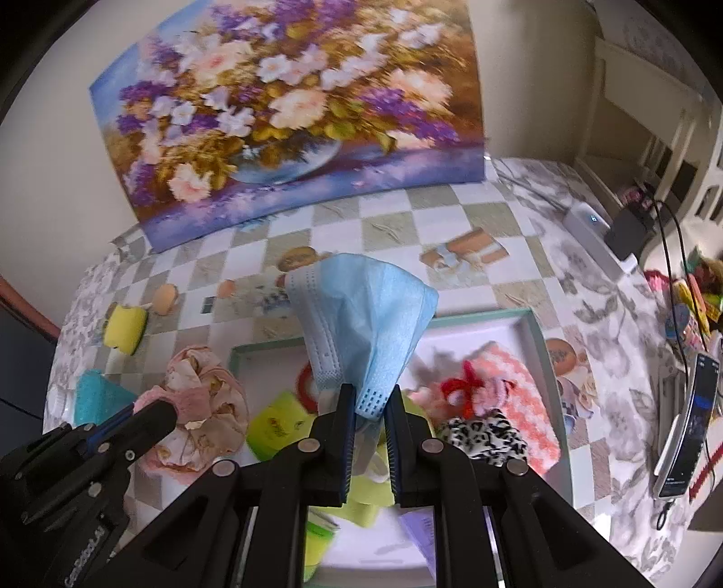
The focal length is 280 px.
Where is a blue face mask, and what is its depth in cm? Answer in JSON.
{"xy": [362, 311], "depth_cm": 11.4}
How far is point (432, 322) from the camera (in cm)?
23.5
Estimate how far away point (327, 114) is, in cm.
28.1
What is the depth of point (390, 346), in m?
0.111
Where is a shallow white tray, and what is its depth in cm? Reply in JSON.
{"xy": [375, 556], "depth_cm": 17.1}
